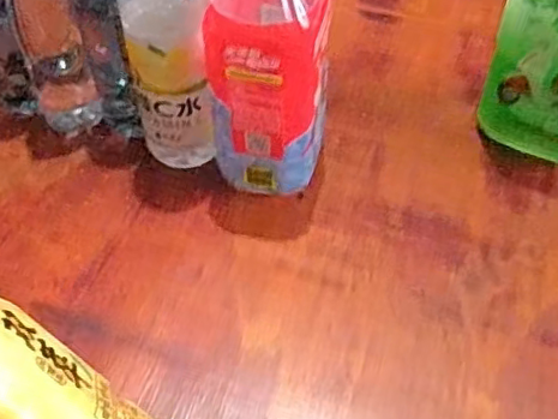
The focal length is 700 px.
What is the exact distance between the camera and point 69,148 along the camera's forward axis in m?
0.585

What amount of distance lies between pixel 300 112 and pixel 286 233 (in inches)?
3.75

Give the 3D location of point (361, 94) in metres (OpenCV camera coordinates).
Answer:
(0.072, -0.101, 0.616)

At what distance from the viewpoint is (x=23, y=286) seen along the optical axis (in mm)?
493

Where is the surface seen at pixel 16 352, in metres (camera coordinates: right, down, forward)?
(-0.094, 0.051, 0.249)

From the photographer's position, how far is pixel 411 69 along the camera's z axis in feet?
2.088

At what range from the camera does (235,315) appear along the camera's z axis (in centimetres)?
48.4

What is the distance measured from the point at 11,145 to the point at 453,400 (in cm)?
39.9

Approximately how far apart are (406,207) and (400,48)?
0.610ft

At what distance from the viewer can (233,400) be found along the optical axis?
17.70 inches

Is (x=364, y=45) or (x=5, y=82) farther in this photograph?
(x=364, y=45)

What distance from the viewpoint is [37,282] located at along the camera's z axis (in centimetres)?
49.5

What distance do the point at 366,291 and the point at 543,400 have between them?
124mm

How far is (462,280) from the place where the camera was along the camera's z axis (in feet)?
1.642

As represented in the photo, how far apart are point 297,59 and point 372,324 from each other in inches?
7.16

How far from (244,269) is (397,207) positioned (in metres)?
0.127

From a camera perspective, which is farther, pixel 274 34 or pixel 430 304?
pixel 430 304

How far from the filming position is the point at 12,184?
55.6 cm

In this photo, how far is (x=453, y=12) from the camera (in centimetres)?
68.4

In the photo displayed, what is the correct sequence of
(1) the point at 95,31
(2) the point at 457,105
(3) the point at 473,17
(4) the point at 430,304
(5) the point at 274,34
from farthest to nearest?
(3) the point at 473,17
(2) the point at 457,105
(1) the point at 95,31
(4) the point at 430,304
(5) the point at 274,34

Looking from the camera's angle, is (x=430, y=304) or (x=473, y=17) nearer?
(x=430, y=304)

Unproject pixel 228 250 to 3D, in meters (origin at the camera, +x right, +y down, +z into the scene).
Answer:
(-0.037, 0.030, 0.518)

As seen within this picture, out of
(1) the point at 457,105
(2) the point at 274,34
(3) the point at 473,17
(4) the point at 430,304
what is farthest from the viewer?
(3) the point at 473,17
